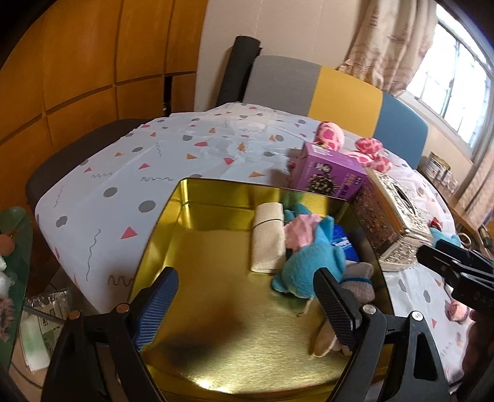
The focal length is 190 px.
Edge to edge, the cream ribbed fabric roll at 268,231 spans 1.7 inches.
Between the gold tin at 232,339 and the pink dishcloth at 299,231, the one more in the foreground is the gold tin.
The z-distance from the camera to the teal fuzzy plush at 295,277 is 7.5 inches.
The range from the camera to the cream ribbed fabric roll at 268,231 is 9.6 inches.
